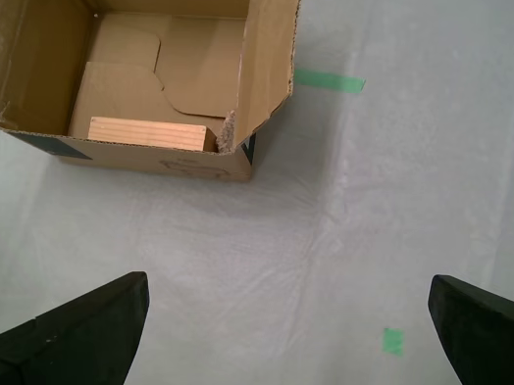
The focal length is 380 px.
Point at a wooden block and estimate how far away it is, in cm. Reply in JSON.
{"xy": [105, 129], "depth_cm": 35.5}
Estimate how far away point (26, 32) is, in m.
0.351
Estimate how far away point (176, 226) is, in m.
0.392
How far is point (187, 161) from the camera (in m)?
0.333
